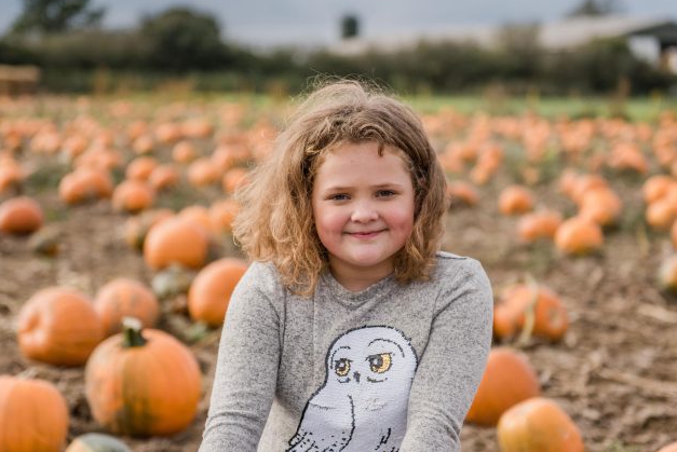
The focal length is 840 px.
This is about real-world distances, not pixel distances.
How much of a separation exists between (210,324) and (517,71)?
34.3 meters

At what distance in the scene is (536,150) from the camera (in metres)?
10.5

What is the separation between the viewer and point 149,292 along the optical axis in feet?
14.1

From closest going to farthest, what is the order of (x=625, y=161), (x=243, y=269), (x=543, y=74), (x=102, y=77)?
(x=243, y=269), (x=625, y=161), (x=102, y=77), (x=543, y=74)

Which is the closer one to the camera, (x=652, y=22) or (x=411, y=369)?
(x=411, y=369)

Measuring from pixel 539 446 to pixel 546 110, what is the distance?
57.4 feet

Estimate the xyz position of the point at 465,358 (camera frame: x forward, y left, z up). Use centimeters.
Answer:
(212, -32, -33)

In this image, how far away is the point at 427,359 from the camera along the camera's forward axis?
2.12m

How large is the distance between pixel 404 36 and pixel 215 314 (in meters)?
59.0

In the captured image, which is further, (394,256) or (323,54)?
(323,54)

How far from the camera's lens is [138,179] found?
27.4ft

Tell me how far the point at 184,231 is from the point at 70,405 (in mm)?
2088

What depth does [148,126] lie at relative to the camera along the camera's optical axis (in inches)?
507

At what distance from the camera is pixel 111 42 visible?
35984 mm

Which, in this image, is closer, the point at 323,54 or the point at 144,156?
the point at 144,156

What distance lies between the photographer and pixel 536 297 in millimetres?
4015

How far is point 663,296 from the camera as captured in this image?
5048 mm

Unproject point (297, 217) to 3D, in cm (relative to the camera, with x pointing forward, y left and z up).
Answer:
(226, 11, 2)

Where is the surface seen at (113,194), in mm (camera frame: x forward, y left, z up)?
(7974, 2120, 296)

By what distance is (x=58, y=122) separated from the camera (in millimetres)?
13341

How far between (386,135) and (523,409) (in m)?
1.28

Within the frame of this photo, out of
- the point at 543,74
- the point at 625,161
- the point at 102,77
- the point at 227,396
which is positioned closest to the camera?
the point at 227,396

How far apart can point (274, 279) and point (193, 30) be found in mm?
36292
